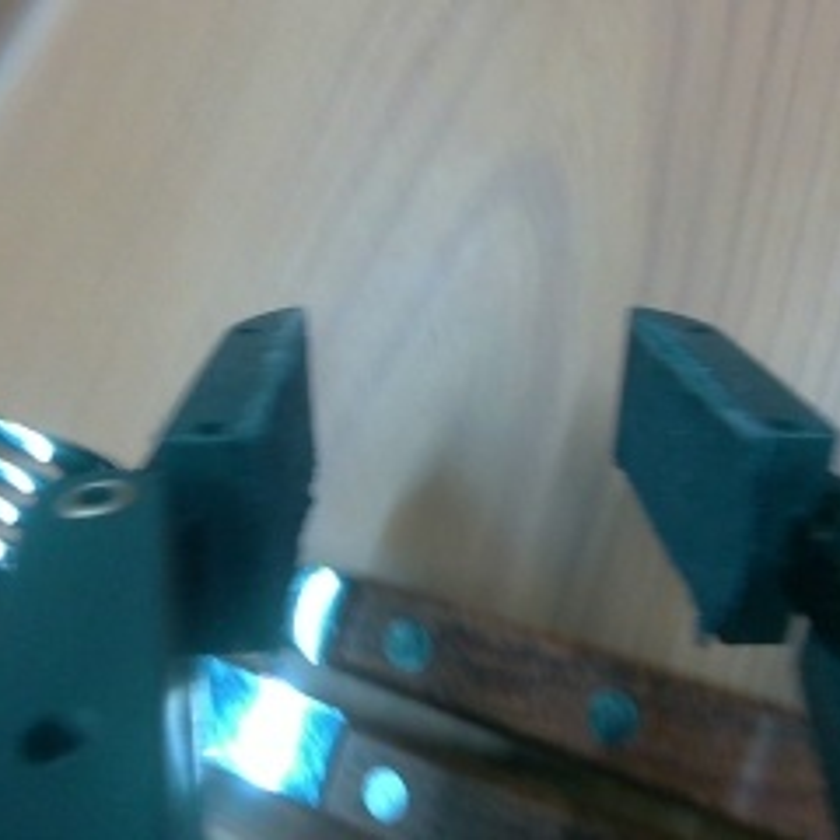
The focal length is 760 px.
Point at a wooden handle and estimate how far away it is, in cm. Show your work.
Location: (708, 743)
Endpoints: (576, 753), (608, 657)
Apparent span = sqrt((608 - 576)^2 + (753 - 657)^2) = 101 px
True span: about 1.2 cm
Distance from the camera = focal length * true span / apparent span = 760 * 1.2 / 101 = 9.0 cm
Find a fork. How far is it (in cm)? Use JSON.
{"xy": [8, 460], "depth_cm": 13.8}
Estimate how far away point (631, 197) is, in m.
0.13
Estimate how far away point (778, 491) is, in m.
0.07
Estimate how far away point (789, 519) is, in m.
0.07
